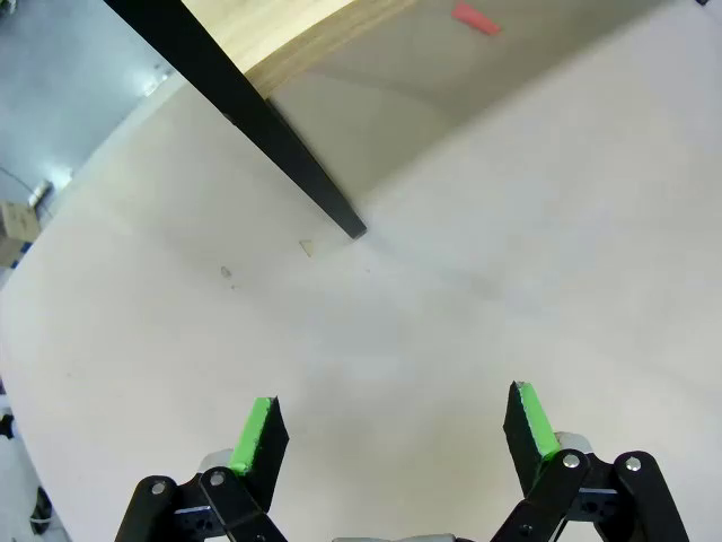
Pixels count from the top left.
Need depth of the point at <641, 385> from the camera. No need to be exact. About 208 mm
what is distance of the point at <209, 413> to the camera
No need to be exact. About 261 mm
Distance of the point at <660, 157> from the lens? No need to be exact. About 222 mm
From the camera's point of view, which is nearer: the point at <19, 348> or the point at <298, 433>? The point at <298, 433>
